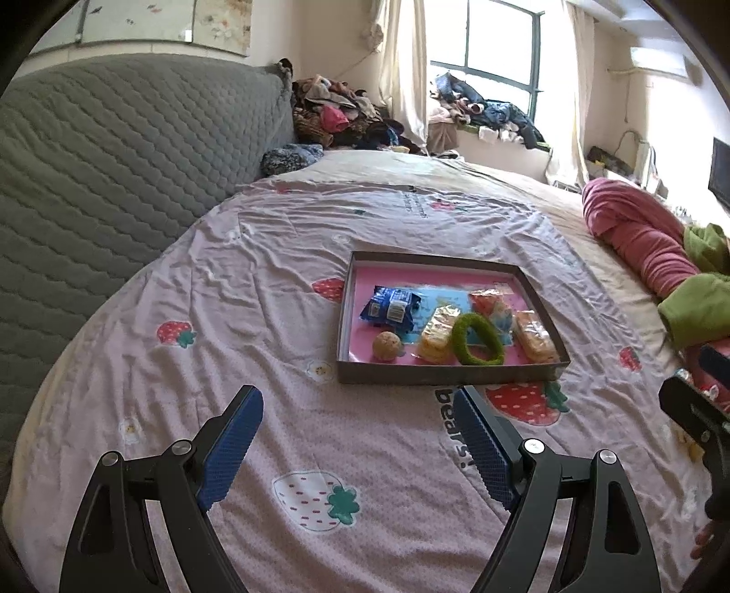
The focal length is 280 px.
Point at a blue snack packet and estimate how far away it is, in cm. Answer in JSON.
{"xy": [388, 305], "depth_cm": 36.7}
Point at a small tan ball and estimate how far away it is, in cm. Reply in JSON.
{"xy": [386, 345], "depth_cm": 31.7}
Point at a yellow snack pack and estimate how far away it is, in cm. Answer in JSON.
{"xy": [434, 342], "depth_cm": 31.7}
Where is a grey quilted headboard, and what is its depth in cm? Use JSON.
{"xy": [148, 178], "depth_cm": 47.8}
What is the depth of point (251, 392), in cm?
10.6
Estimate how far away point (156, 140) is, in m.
0.47
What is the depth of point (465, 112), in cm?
211.7
